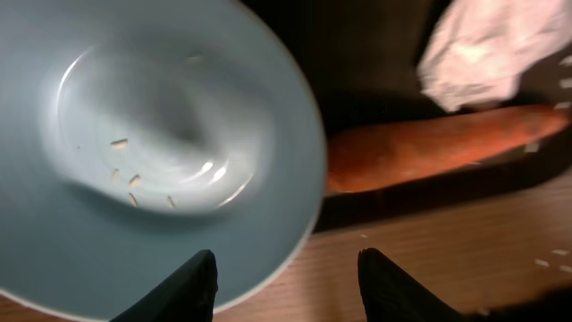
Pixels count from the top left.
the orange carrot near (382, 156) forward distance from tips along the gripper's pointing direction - 1.5 inches
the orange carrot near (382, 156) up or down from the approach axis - Up
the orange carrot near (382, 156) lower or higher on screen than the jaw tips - Higher
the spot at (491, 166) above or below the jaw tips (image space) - Above
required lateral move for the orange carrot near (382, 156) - Right
